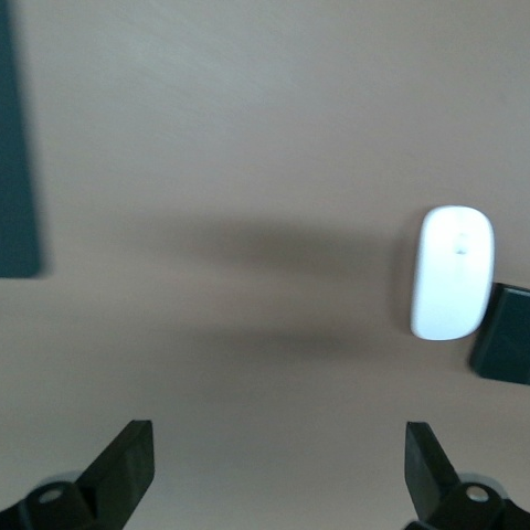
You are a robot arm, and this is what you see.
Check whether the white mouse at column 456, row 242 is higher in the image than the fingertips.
yes
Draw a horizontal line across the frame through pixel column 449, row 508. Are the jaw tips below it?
no
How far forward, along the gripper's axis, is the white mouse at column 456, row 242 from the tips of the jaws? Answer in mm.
175 millimeters
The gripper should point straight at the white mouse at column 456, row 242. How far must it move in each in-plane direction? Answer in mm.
right by 126 millimeters, then up by 69 millimeters
